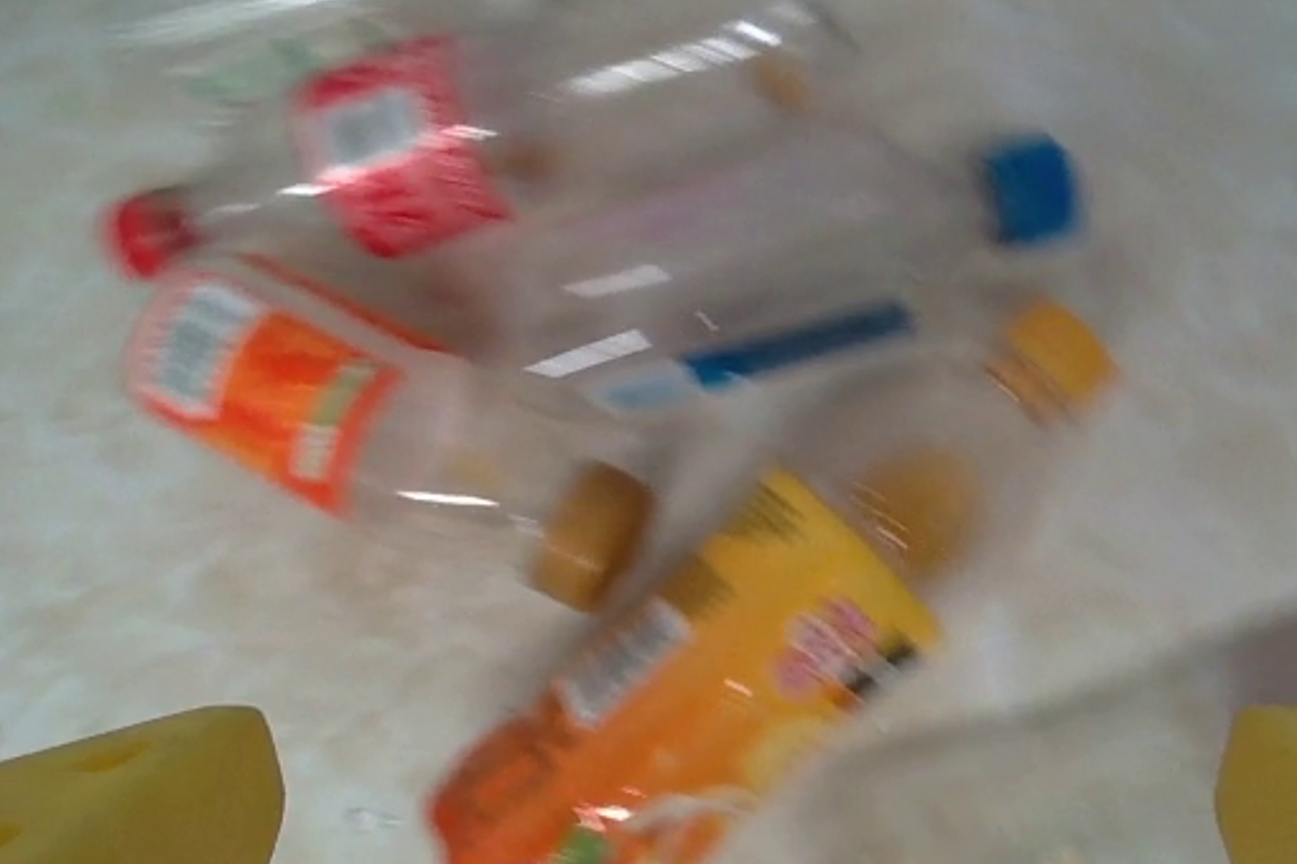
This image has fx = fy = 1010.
Work out whether the red cap or the bottle at (322, 393) is the more distant one.
the red cap
Longest side of the bottle at (322, 393) — how long?
roughly 0.156 metres
Give your best guess for how wide the bottle at (322, 393) is.
roughly 0.053 metres
